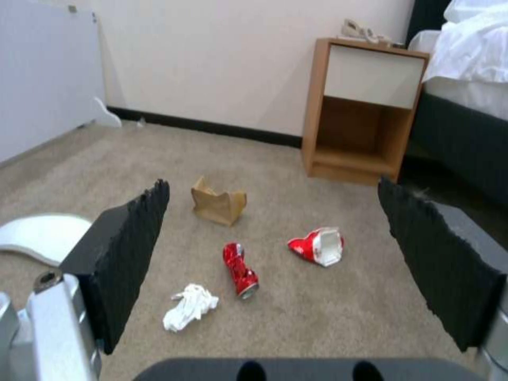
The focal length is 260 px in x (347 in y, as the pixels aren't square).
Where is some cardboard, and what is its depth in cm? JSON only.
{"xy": [223, 208], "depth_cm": 79.9}
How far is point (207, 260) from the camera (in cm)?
69.7
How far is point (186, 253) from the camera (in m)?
0.70
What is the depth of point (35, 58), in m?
1.02
